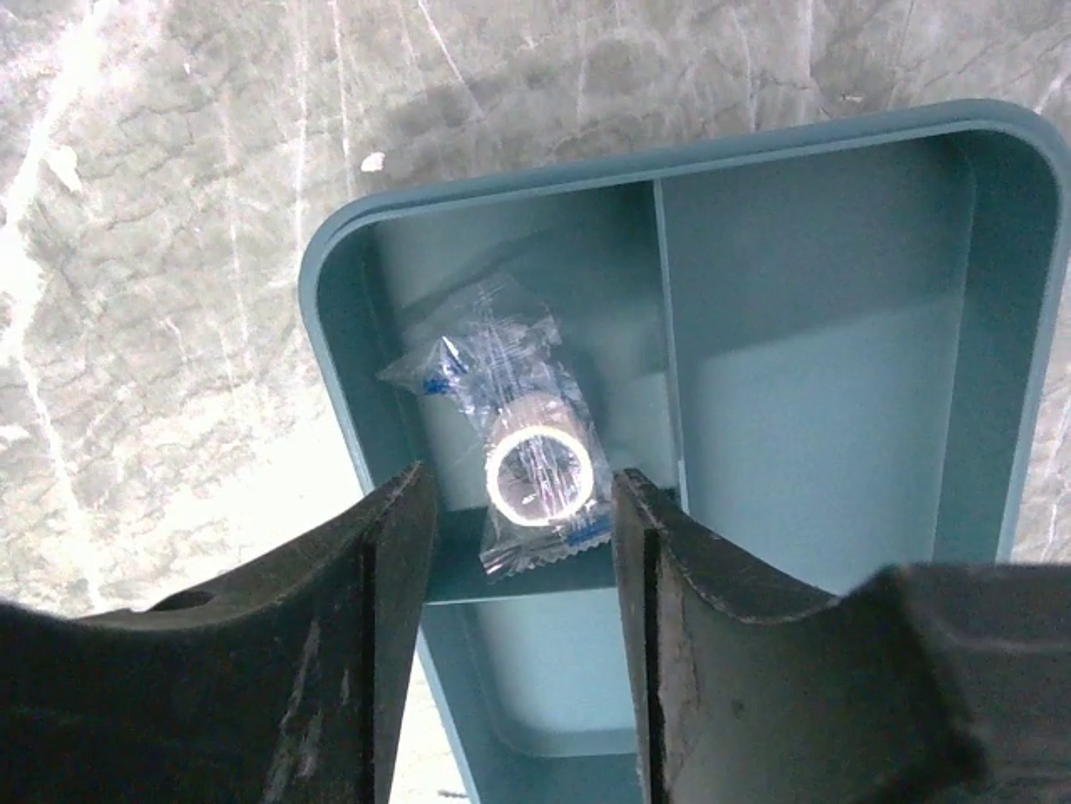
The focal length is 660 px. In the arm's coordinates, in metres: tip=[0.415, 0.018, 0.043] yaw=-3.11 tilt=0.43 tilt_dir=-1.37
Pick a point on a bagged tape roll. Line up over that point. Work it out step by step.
Bagged tape roll: pixel (541, 473)
Where the gripper would land: (539, 445)
Gap right in the image ≈ 0.000 m
Gap up in the image ≈ -0.010 m
Image right, in the arm's axes = (cos(yaw), sin(yaw)) = (cos(-3.11), sin(-3.11)) = (-1.000, -0.032)
Image up, in the arm's axes = (-sin(yaw), cos(yaw)) = (0.032, -1.000)
Move = gap right × image right + gap up × image up = 0.000 × (-1.000, -0.032) + (-0.010) × (0.032, -1.000) = (0.000, 0.010) m
Target = tip + move = (0.415, 0.018) + (0.000, 0.010) = (0.415, 0.028) m
Distance to move = √(0.000² + 0.010²) = 0.010 m
Lined up before moving (within 0.02 m)? 0.010 < 0.02, so yes
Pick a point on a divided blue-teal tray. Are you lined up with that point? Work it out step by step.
Divided blue-teal tray: pixel (805, 314)
Where the gripper would land: (539, 445)
Gap right in the image ≈ 0.065 m
Gap up in the image ≈ 0.027 m
Image right, in the arm's axes = (cos(yaw), sin(yaw)) = (cos(-3.11), sin(-3.11)) = (-1.000, -0.032)
Image up, in the arm's axes = (-sin(yaw), cos(yaw)) = (0.032, -1.000)
Move = gap right × image right + gap up × image up = 0.065 × (-1.000, -0.032) + 0.027 × (0.032, -1.000) = (-0.064, -0.029) m
Target = tip + move = (0.415, 0.018) + (-0.064, -0.029) = (0.351, -0.011) m
Distance to move = √((-0.064)² + (-0.029)²) = 0.070 m
Lined up (within 0.02 m)? 0.070 ≥ 0.02, so no
